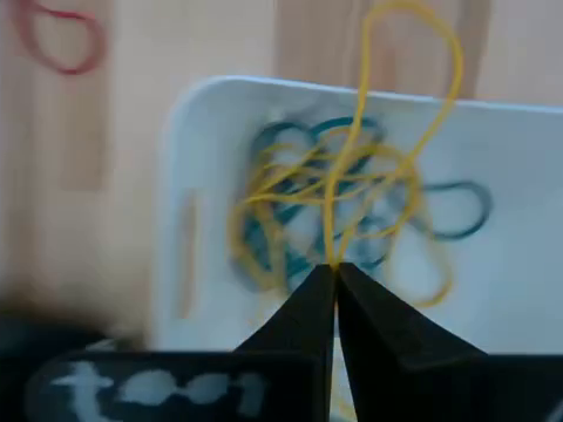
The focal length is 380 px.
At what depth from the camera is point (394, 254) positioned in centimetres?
20.2

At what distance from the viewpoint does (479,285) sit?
0.645 feet

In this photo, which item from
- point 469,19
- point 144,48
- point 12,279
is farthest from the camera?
point 12,279

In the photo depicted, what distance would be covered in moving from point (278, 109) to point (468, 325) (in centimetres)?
15.6

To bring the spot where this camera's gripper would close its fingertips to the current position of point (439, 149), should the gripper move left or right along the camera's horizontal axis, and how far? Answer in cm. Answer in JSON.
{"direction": "right", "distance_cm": 6.4}

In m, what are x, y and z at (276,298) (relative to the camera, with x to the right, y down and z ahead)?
(-0.003, 0.050, 0.216)

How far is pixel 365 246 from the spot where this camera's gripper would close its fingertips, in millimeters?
100

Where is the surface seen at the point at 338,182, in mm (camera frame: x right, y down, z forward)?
(30, -15, 200)

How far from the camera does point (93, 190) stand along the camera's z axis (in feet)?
0.752

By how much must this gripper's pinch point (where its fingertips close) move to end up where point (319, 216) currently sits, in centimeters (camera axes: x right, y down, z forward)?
(0.4, -1.7, 9.6)

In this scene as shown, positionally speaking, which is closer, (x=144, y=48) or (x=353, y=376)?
(x=353, y=376)

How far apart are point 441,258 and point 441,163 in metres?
0.050

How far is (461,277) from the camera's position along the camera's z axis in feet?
0.648

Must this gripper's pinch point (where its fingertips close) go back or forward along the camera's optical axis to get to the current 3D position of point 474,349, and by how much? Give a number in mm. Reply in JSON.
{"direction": "back", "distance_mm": 47}

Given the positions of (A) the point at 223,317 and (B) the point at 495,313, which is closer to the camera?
(B) the point at 495,313

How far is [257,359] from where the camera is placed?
36 mm

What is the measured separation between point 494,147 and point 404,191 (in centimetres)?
5.0

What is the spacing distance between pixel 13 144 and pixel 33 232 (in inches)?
2.11

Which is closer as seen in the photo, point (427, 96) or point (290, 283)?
point (427, 96)

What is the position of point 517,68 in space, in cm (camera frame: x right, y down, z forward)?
(11.7, -7.0, 18.0)

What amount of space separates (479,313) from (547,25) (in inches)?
5.87

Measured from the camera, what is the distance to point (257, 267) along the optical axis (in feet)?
0.706

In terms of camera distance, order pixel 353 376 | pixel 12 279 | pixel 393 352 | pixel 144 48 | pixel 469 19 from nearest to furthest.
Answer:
pixel 393 352, pixel 353 376, pixel 469 19, pixel 144 48, pixel 12 279

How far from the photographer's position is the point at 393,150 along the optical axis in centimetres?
19.4

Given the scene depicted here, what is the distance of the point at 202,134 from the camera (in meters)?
0.213

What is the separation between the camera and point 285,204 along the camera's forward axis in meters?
0.206
